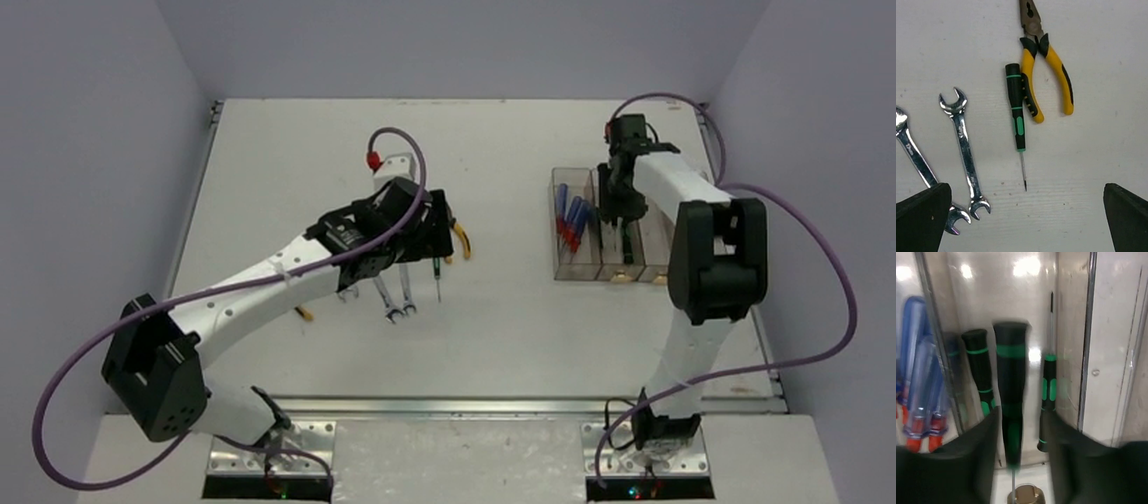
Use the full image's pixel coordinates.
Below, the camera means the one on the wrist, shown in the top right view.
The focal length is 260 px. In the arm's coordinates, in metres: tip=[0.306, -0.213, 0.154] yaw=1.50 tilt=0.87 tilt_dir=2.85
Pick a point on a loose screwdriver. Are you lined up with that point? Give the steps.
Loose screwdriver: at (1016, 111)
Spot straight below the gripper: (998, 169)
Gap right in the picture ≈ 0.018 m
Gap up in the picture ≈ 0.065 m
Picture right, in the arm's axes = (cos(yaw), sin(yaw)) = (cos(1.50), sin(1.50)) = (0.071, 0.997)
Picture up, in the arm's axes = (-sin(yaw), cos(yaw)) = (-0.997, 0.071)
Move = gap right · picture right + gap up · picture up = 0.018 · (0.071, 0.997) + 0.065 · (-0.997, 0.071) = (-0.064, 0.023) m
New position = tip + move = (0.306, -0.213) + (-0.064, 0.023) = (0.242, -0.190) m
Distance to move = √((-0.064)² + 0.023²) = 0.068 m
Lined up (within 0.02 m)? 0.068 ≥ 0.02, so no
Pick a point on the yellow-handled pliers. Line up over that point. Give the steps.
Yellow-handled pliers: at (1057, 65)
Spot straight below the gripper: (998, 169)
Gap right in the picture ≈ 0.066 m
Gap up in the picture ≈ 0.120 m
Picture right, in the arm's axes = (cos(yaw), sin(yaw)) = (cos(1.50), sin(1.50)) = (0.071, 0.997)
Picture up, in the arm's axes = (-sin(yaw), cos(yaw)) = (-0.997, 0.071)
Move = gap right · picture right + gap up · picture up = 0.066 · (0.071, 0.997) + 0.120 · (-0.997, 0.071) = (-0.115, 0.074) m
New position = tip + move = (0.306, -0.213) + (-0.115, 0.074) = (0.191, -0.139) m
Distance to move = √((-0.115)² + 0.074²) = 0.137 m
Lined up before moving (within 0.02 m)? 0.137 ≥ 0.02, so no
